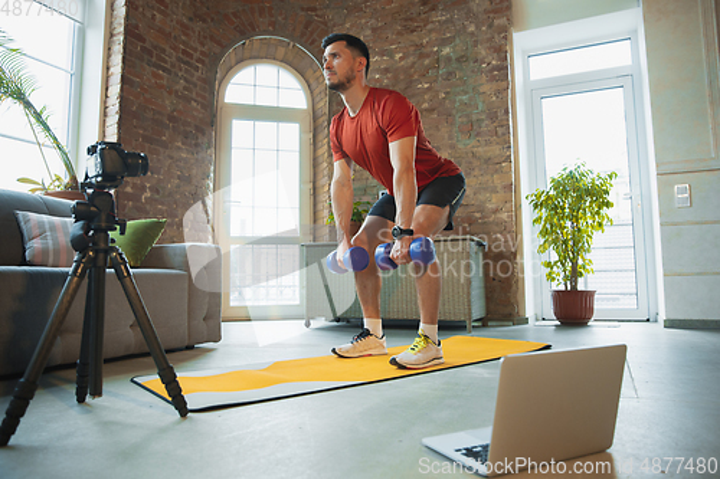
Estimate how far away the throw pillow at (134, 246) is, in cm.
260.4
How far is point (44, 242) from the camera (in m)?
2.27
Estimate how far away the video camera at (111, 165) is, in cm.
129.8
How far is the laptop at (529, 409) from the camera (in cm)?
86.4
